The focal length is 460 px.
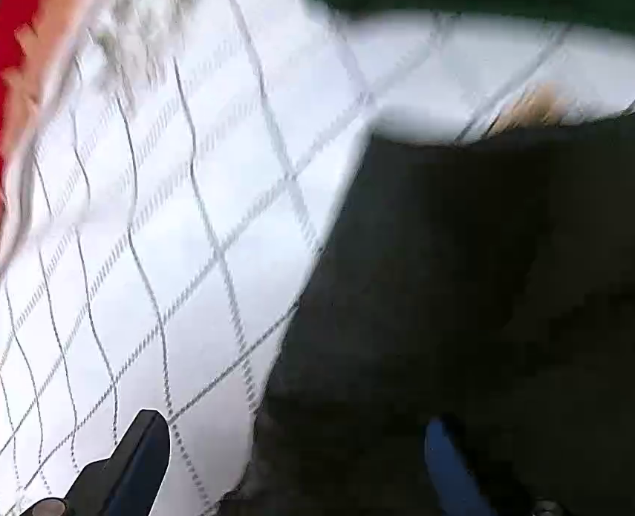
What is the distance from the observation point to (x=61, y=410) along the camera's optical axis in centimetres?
23.7

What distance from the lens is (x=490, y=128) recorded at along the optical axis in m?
0.170

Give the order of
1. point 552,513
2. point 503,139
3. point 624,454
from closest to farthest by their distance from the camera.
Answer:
point 552,513
point 624,454
point 503,139

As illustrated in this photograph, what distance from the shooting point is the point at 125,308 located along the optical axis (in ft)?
0.742

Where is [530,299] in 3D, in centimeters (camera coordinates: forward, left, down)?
(13.9, -6.9, 1.2)

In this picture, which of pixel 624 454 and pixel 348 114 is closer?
pixel 624 454

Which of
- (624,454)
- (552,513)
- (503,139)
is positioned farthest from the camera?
(503,139)

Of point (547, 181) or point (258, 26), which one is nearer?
point (547, 181)

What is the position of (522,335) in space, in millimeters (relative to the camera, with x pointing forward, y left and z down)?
(138, -66, 24)

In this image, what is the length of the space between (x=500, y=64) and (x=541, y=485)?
16.0 cm

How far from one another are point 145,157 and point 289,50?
0.316 feet

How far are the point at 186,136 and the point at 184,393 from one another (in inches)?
5.09

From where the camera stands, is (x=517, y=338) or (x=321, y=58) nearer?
(x=517, y=338)

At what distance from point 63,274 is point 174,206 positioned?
0.093 m

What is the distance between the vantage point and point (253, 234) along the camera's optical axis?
7.99 inches

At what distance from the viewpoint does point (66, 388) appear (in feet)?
0.777

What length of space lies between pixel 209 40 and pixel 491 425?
233 millimetres

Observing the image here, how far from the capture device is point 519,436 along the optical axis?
0.128 metres

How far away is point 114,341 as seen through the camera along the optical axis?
22.6 centimetres

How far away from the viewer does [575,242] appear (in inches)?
5.33

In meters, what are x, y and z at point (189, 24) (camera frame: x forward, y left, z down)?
(0.246, 0.075, -0.142)

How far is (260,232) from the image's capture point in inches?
7.95

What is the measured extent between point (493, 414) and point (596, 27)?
166 millimetres
